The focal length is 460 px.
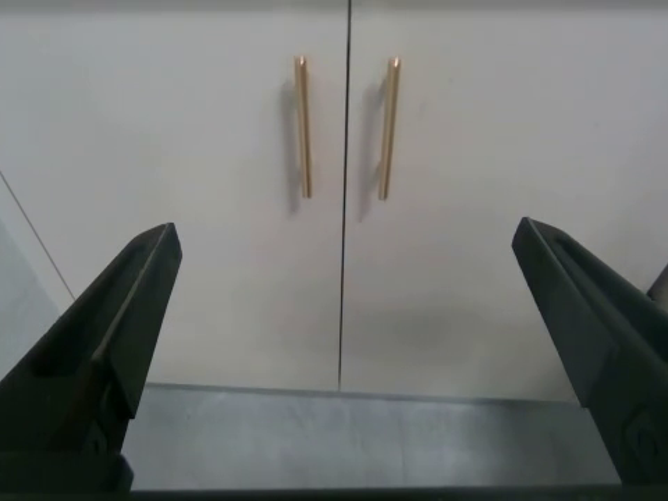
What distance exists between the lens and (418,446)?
31.22 inches

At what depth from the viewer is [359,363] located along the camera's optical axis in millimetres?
683

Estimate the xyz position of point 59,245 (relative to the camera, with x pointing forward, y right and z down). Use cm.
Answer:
(54.3, -33.8, -0.6)

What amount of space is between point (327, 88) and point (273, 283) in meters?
0.26

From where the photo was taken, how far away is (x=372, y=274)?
554mm

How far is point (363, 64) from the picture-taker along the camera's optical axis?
385mm

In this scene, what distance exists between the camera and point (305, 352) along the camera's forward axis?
26.34 inches

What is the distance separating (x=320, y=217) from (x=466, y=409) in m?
0.54

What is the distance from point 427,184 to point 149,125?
0.28 m

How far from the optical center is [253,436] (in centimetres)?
79.9

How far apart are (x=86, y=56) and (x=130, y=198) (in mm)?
154

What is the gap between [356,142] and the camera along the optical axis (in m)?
0.44

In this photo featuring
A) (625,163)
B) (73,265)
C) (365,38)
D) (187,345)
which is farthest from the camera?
(187,345)

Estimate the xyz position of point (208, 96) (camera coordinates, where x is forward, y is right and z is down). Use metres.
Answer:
(0.410, -0.115, -0.140)

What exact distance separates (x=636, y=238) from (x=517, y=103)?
22.9 cm

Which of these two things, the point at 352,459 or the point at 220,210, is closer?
the point at 220,210

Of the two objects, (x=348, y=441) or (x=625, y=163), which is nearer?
(x=625, y=163)

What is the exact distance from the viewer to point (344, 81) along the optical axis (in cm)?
39.6

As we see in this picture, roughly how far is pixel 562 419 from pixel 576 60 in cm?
68.5

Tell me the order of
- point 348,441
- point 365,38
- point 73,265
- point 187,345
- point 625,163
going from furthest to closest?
point 348,441 → point 187,345 → point 73,265 → point 625,163 → point 365,38

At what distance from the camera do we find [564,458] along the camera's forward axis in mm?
789

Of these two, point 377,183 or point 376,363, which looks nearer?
point 377,183

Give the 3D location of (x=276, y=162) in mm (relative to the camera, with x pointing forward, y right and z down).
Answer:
(453, -58, -88)
